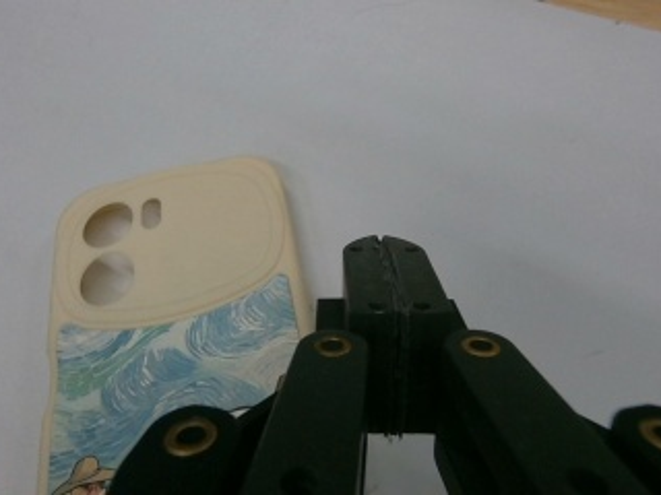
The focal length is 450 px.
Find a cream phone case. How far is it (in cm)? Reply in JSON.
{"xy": [180, 306], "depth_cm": 14.4}
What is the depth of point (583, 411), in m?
0.131
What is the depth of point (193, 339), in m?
0.137
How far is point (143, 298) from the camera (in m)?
0.146
